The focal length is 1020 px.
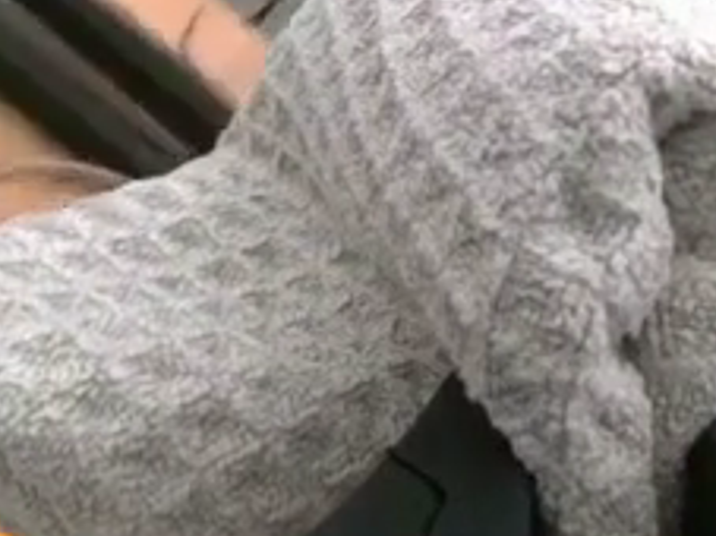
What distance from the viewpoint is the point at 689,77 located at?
0.293 feet

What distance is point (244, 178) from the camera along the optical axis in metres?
0.129

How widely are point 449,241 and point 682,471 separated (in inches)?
1.13

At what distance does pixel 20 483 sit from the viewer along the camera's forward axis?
11.6 cm

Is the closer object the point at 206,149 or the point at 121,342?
the point at 121,342

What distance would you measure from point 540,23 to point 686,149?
0.019 metres

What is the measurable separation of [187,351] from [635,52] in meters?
0.058

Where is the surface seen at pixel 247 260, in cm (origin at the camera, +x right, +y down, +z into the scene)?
(-1.2, -0.1, 12.2)

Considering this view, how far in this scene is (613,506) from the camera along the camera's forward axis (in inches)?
3.14

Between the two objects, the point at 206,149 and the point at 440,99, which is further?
the point at 206,149

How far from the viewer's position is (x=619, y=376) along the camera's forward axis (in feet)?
0.273

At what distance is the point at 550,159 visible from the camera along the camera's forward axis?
88 mm

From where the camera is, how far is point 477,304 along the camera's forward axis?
88 millimetres

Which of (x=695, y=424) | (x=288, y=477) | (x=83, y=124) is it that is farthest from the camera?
(x=83, y=124)

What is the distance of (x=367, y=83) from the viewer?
0.109 metres

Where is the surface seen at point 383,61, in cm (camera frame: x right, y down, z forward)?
(0.3, -2.2, 10.7)

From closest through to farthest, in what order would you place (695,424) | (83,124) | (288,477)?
(695,424)
(288,477)
(83,124)

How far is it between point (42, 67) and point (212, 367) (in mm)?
283

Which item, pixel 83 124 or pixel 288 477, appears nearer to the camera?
pixel 288 477

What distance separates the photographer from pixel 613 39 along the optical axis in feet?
0.303

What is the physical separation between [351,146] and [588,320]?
38 millimetres

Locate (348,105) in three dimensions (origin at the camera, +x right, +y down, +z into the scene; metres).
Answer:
(-0.001, -0.018, 0.111)

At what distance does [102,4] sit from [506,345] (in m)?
0.352
